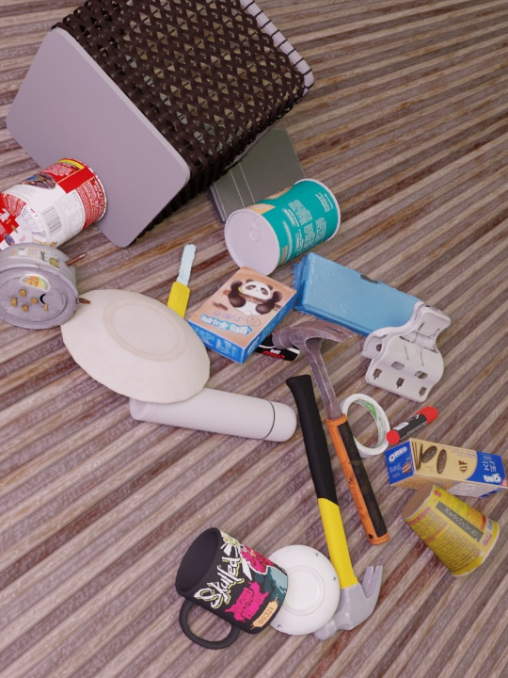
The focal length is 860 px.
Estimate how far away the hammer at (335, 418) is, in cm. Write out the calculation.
Edge pixels: (283, 326), (385, 542)
Real size across the line of sight ≈ 31.6 cm
Apparent size = sqrt((385 - 283)^2 + (542 - 326)^2) = 239 px
Distance = focal length * real size / apparent size = 860 * 31.6 / 239 = 113.7 cm
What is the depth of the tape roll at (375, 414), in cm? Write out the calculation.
Edge pixels: (355, 393), (381, 453)
Real size across the line of sight ≈ 9.6 cm
Apparent size = sqrt((381 - 355)^2 + (453 - 393)^2) = 65 px
Distance = focal length * real size / apparent size = 860 * 9.6 / 65 = 127.0 cm
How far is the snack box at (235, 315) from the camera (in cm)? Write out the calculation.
Edge pixels: (274, 279), (209, 349)
Real size across the line of sight ≈ 12.8 cm
Apparent size = sqrt((274 - 209)^2 + (349 - 279)^2) = 96 px
Distance = focal length * real size / apparent size = 860 * 12.8 / 96 = 114.7 cm
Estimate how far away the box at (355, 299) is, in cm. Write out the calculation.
Edge pixels: (293, 269), (409, 319)
Real size across the line of sight ≈ 19.7 cm
Apparent size = sqrt((409 - 293)^2 + (319 - 269)^2) = 126 px
Distance = focal length * real size / apparent size = 860 * 19.7 / 126 = 134.5 cm
